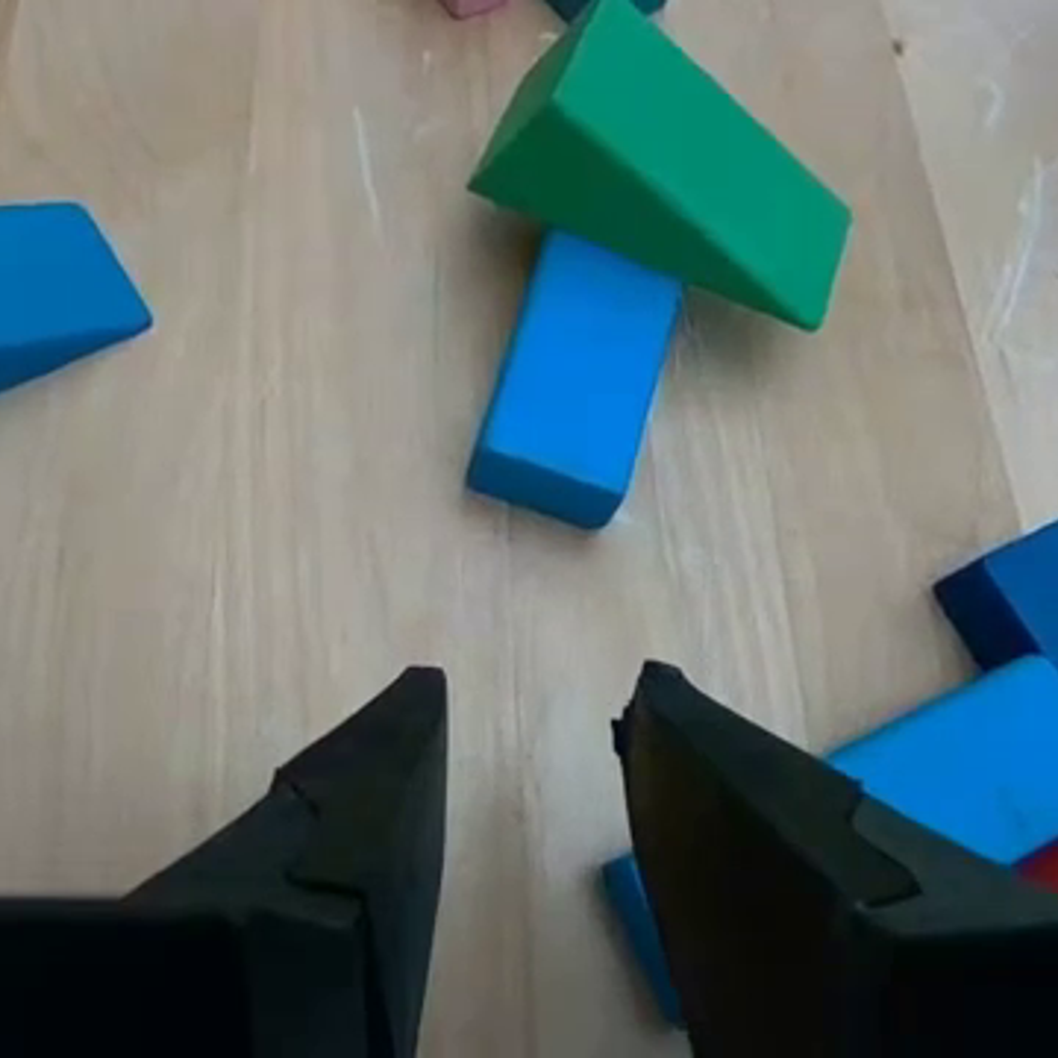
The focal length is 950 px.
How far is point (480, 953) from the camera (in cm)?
13.1
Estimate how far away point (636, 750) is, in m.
0.10
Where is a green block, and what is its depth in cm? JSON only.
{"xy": [633, 157], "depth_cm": 14.7}
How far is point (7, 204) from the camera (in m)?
0.17
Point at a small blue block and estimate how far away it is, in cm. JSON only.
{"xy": [991, 765], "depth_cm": 13.7}
